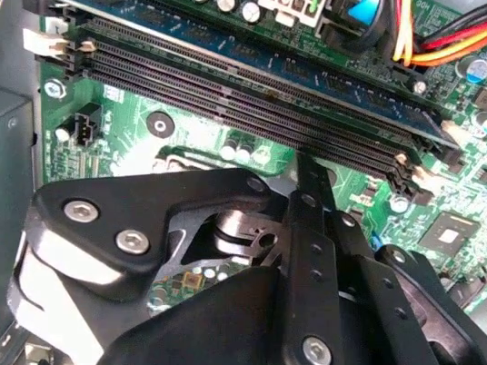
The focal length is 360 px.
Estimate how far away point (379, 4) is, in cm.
8.6
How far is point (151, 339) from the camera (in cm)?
6.2
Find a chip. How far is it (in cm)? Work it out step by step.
Location: (449, 232)
Opposite edges: (436, 251), (462, 217)
Apparent size = sqrt((462 - 436)^2 + (251 - 217)^2) = 43 px
Actual size: about 2.2 cm
Depth = focal length * actual size / apparent size = 360 * 2.2 / 43 = 18.4 cm
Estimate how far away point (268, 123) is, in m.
0.15
